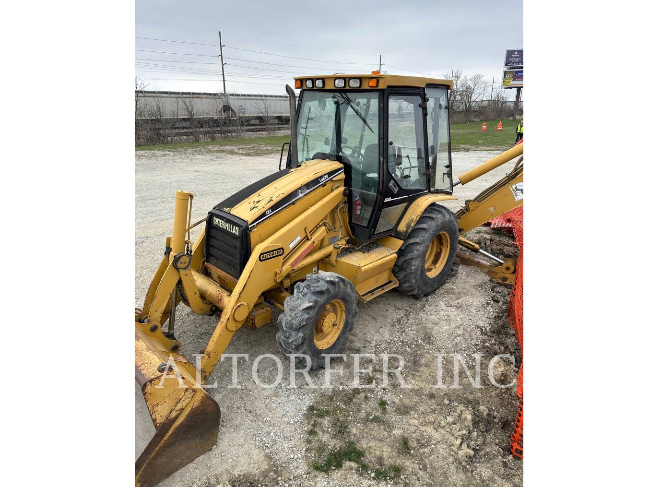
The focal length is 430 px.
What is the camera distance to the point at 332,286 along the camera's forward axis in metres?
3.60

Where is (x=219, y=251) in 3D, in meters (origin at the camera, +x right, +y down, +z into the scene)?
(-0.95, 0.07, 3.91)

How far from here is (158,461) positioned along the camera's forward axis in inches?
109

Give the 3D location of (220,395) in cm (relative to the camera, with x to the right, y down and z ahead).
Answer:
(-85, 123, 352)

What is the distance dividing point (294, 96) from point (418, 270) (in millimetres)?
2200

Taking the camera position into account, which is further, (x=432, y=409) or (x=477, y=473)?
(x=432, y=409)

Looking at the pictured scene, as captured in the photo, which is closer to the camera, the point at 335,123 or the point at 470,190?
the point at 335,123

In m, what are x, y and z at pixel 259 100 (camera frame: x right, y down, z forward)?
(-3.79, -8.27, 24.90)

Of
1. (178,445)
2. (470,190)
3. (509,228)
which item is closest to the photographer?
(178,445)

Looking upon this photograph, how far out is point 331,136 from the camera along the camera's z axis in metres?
4.41

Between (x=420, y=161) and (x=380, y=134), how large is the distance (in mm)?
810

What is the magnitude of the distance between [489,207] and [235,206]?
3243 mm

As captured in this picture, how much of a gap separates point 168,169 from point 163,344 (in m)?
10.7

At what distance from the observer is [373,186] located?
14.0 ft

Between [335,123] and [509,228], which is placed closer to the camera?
[335,123]

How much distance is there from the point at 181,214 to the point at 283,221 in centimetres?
87

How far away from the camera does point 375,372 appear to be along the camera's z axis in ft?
12.5

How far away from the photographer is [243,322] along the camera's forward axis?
143 inches

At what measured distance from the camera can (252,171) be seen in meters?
12.9

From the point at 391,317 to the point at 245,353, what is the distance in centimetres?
158

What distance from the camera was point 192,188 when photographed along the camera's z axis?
10494 millimetres

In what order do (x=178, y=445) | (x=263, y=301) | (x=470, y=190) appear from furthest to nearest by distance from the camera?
1. (x=470, y=190)
2. (x=263, y=301)
3. (x=178, y=445)

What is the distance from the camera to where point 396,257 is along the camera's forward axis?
4.58m
